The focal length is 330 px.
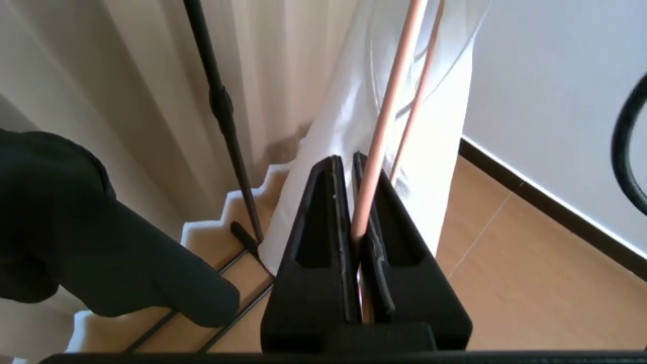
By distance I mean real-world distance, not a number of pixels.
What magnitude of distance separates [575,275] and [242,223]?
1.303 metres

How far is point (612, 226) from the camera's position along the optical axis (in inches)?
48.85

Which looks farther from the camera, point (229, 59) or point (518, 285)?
point (518, 285)

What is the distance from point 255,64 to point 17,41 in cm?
52.5

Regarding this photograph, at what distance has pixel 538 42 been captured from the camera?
40.78 inches

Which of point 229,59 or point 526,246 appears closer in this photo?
point 229,59

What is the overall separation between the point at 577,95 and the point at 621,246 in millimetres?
644

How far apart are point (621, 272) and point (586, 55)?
2.855 feet

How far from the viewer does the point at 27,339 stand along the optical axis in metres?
0.909

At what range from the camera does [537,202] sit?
1381mm

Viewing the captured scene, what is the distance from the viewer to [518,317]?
116.3cm

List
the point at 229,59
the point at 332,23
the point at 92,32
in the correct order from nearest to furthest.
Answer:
the point at 92,32 < the point at 229,59 < the point at 332,23

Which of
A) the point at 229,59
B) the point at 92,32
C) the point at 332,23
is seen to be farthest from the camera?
the point at 332,23

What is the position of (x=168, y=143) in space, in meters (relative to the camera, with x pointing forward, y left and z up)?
(0.874, 0.405, 0.103)

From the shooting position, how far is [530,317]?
1.164 metres

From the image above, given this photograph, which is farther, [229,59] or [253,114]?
[253,114]

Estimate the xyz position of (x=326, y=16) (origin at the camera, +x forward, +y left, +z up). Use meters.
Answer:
(1.033, -0.015, 0.518)

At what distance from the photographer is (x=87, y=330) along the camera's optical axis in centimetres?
109.2

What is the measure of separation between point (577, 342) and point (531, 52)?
0.995 m

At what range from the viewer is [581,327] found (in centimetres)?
115.4

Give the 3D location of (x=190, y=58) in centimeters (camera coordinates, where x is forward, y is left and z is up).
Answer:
(82.2, 32.6, 30.9)

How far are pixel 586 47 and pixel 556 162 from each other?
437 millimetres

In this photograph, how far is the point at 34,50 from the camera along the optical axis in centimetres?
55.9
